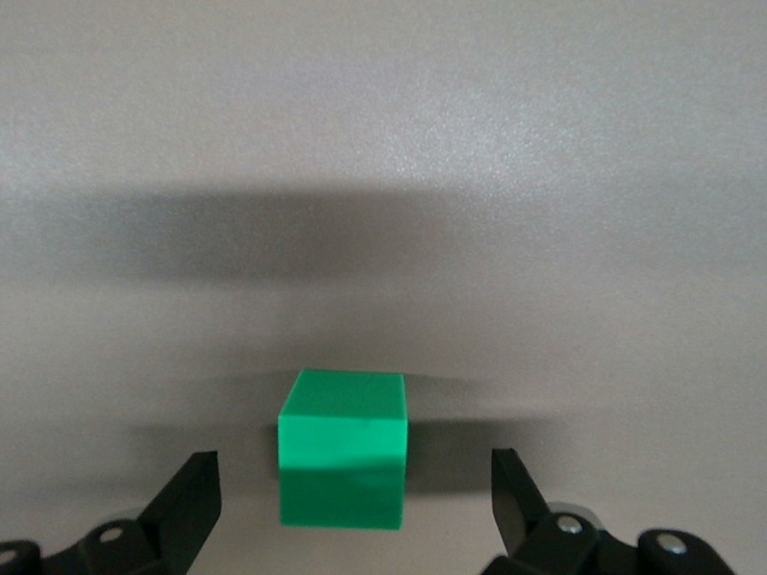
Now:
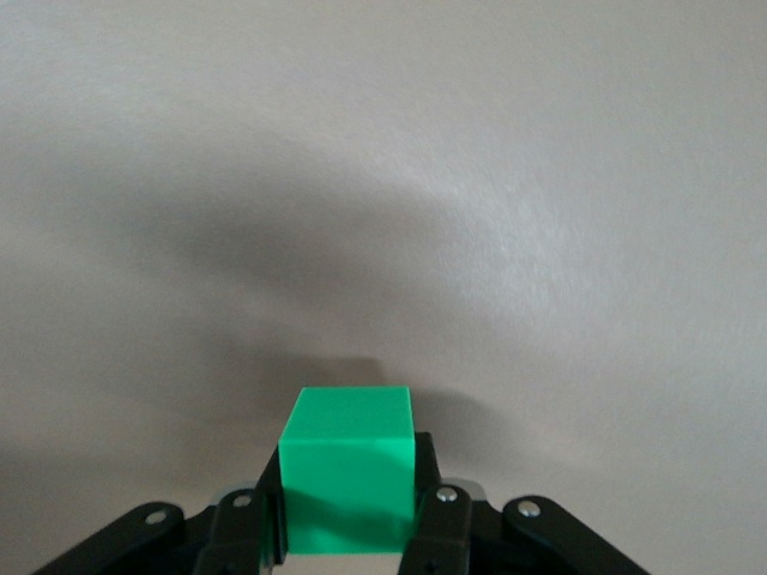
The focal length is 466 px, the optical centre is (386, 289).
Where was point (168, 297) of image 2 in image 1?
[65, 282]
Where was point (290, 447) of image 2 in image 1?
moved
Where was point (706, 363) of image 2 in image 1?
[697, 89]
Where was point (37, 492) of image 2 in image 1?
[43, 539]
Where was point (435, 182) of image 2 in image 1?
[282, 16]
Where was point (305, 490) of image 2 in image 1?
moved
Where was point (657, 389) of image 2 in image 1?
[650, 147]
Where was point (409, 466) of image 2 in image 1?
moved
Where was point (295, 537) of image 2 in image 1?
moved
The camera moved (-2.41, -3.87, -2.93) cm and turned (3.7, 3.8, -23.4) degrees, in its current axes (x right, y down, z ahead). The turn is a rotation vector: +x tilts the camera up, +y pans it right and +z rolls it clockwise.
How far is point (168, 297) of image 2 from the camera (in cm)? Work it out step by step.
Same point in image 1: (65, 282)
Lens distortion: small
Without the rotation = (65, 282) rotated by (-3.7, -3.8, 23.4) degrees = (46, 173)
Parallax in y = 173 − 297 = -124 px
Pixels from centre = 173 − 289 = -116 px
Depth = (focal length × move down − pixels from centre × move ahead) ÷ parallax = (466 × (-3.87) − (-116) × (-2.93)) ÷ (-124) = (-1803.42 − 339.88) ÷ (-124) = -2143.3 ÷ (-124) = 17.3 cm
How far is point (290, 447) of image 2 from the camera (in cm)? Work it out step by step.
Same point in image 1: it moved, so can't triangulate
Depth by eye ≈ 11.9 cm
